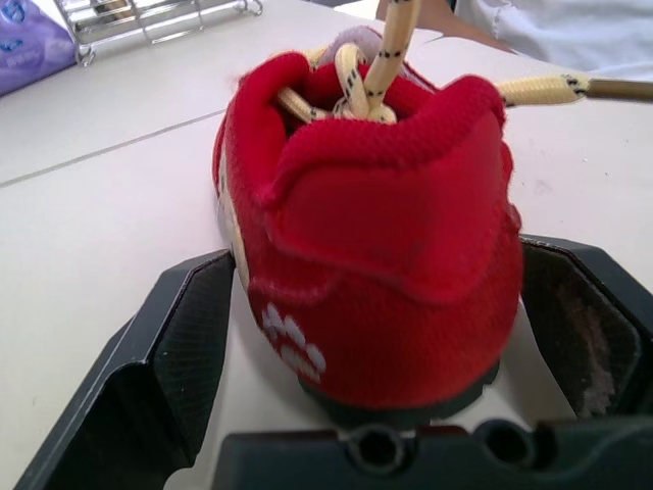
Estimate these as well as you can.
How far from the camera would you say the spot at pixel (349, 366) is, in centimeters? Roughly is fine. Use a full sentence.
The estimated depth of the spot at pixel (349, 366) from the camera is 7 centimeters.

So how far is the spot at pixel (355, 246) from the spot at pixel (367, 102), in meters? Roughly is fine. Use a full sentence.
Measured in 3D, the distance from the spot at pixel (355, 246) to the spot at pixel (367, 102) is 0.03 meters.

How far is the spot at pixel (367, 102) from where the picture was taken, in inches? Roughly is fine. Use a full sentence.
The z-distance from the camera to the spot at pixel (367, 102) is 3 inches.

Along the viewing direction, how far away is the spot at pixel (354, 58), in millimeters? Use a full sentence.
The camera sees the spot at pixel (354, 58) at a depth of 77 millimeters.

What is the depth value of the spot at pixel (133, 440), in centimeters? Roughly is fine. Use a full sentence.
Looking through the camera, the spot at pixel (133, 440) is about 6 centimeters away.

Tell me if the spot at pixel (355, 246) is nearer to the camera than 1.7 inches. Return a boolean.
False

